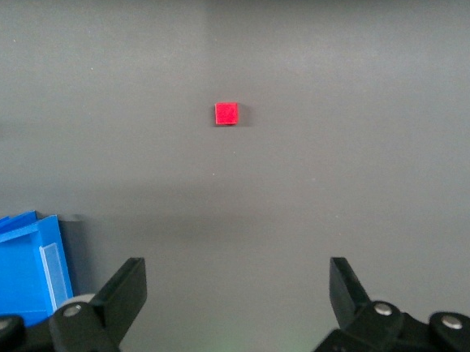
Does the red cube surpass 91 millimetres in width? no
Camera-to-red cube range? around 566 millimetres
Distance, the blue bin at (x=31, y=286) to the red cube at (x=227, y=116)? around 511 millimetres
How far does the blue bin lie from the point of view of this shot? around 611 millimetres
